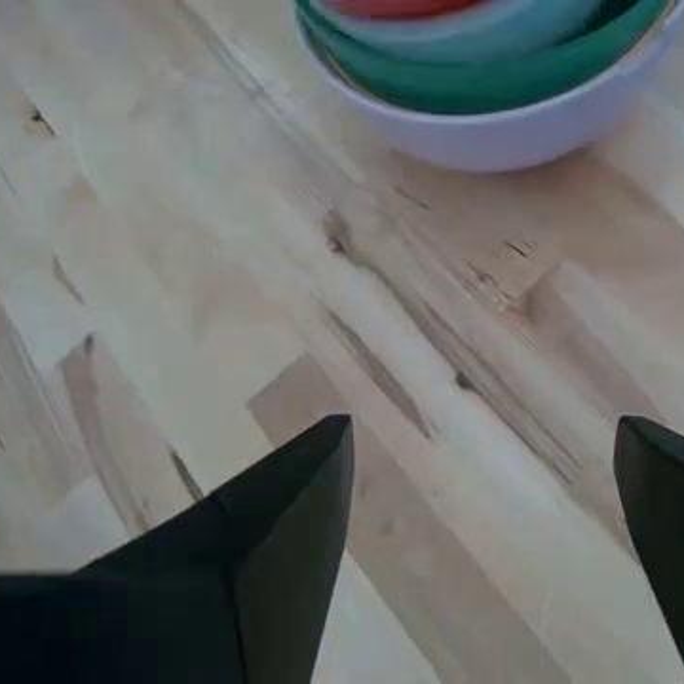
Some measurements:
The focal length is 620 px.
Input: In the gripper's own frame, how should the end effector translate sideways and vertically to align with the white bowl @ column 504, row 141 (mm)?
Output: 19 mm right; 44 mm up.
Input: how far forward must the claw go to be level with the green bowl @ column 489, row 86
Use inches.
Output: 6.0 in.
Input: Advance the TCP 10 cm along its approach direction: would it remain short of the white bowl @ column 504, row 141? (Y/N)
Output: Y.
